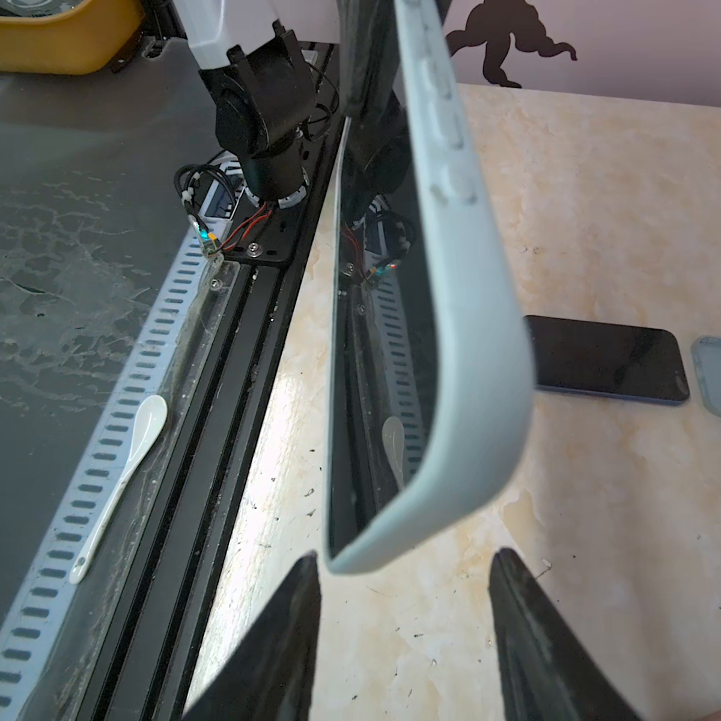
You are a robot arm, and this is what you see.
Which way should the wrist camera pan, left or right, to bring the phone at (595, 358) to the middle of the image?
right
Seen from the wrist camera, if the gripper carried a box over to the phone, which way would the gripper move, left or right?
right
